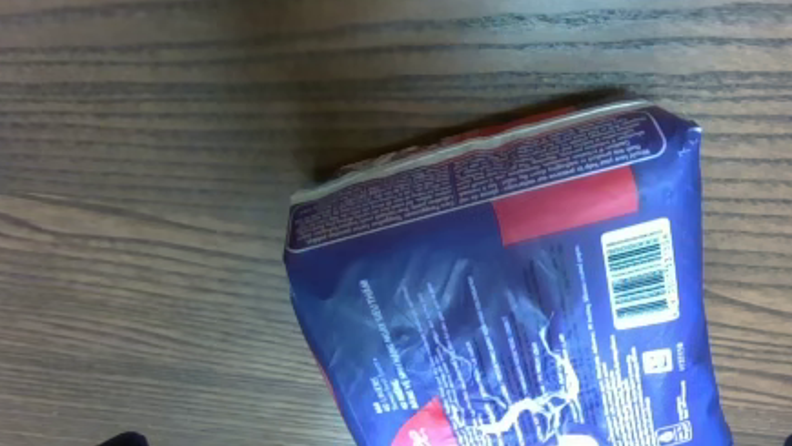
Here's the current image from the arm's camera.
- For the barcode to end up at the pack, does it shift right or left?
A: left
B: right
- A: left
- Would the barcode be too wide for fingers opened to 3 cm?
A: No
B: Yes
- A: No
